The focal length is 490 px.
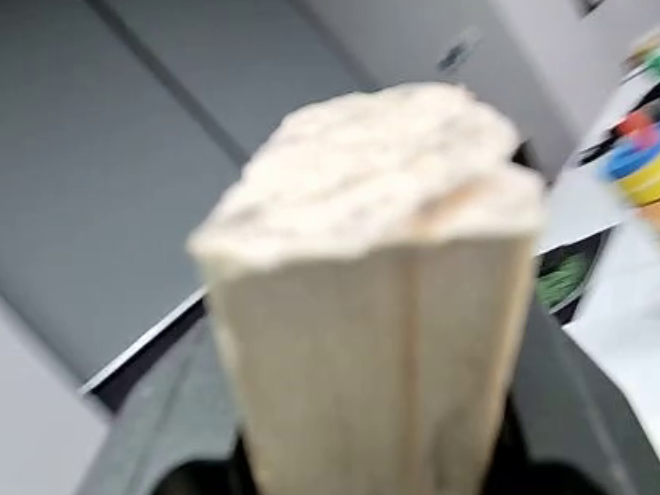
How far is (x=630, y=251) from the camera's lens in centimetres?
76.3

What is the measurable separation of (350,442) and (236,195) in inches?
1.26

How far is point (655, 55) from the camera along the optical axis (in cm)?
119.2

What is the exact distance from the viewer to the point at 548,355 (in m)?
0.062

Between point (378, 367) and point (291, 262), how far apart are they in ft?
0.052

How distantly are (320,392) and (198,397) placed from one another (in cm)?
1.7

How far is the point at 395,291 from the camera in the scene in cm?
5.0

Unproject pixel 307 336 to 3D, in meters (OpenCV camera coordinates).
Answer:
(-0.002, 0.010, 0.053)

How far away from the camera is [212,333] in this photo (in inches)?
2.70

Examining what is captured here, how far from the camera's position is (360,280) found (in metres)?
0.049

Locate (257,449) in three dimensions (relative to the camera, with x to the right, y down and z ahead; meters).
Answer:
(-0.009, 0.024, 0.060)

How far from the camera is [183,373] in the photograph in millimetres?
65

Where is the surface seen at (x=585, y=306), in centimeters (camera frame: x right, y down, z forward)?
(39.9, 9.1, 73.7)

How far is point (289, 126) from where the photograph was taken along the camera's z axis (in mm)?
64

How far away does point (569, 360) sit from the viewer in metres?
0.062
